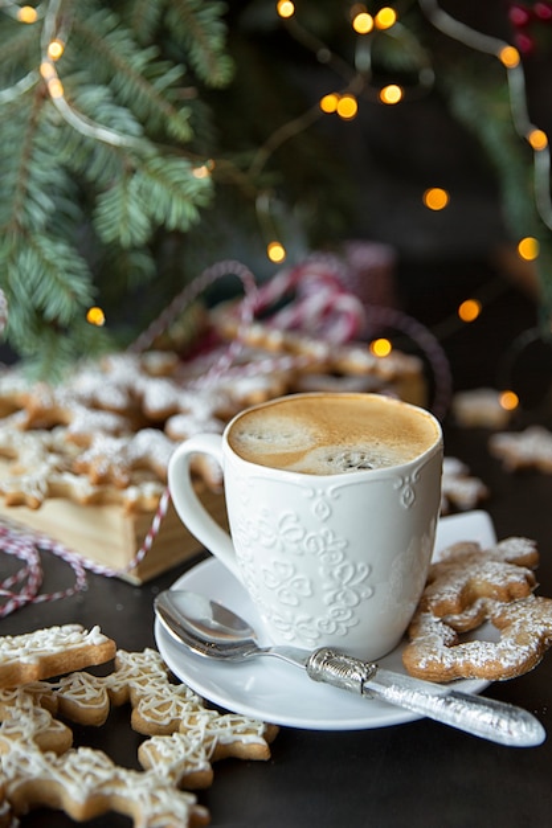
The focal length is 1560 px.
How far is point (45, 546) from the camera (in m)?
0.707
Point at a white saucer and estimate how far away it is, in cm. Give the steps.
Position in the image: (287, 680)
Edges: (182, 680), (483, 632)
Span in pixels = sqrt((483 - 182)^2 + (680 - 632)^2) = 305 px
Real span: about 11.2 cm
Distance from the camera = focal length * real span / span in pixels = 1560 * 11.2 / 305 = 57.3 cm
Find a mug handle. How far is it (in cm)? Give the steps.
Position in the image: (195, 504)
Edges: (185, 441), (238, 579)
Span in pixels = sqrt((238 - 185)^2 + (579 - 441)^2) = 148 px
Real span: about 5.9 cm
Distance from the camera = focal length * real span / span in pixels = 1560 * 5.9 / 148 = 62.2 cm
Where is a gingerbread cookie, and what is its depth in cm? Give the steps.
Position in the image: (479, 576)
Edges: (422, 593), (538, 557)
Span in pixels = sqrt((538 - 422)^2 + (593 - 557)^2) = 121 px
Real span: about 4.8 cm
Distance from the camera = focal length * real span / span in pixels = 1560 * 4.8 / 121 = 61.9 cm
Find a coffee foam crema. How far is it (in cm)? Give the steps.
Position in the image: (331, 433)
Edges: (228, 435), (437, 430)
Span in pixels = sqrt((437 - 228)^2 + (435 - 430)^2) = 209 px
Real span: about 8.0 cm
Distance from the camera = focal length * real span / span in pixels = 1560 * 8.0 / 209 = 59.7 cm
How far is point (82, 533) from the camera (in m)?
0.697
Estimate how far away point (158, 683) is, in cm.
58.4
